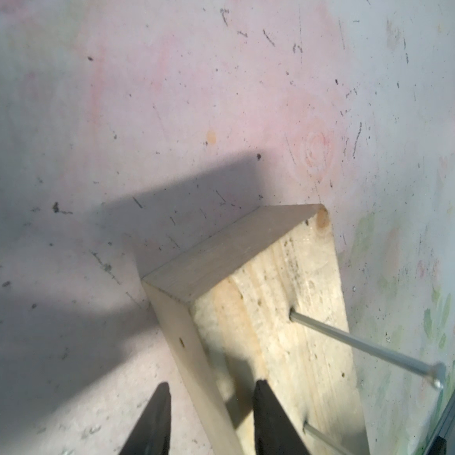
| measured depth of the wooden block (cm) | 8.4 |
| pre-approach gripper alignment for the wooden block (cm; use signs: + is right and down) | +0.4, -3.5 |
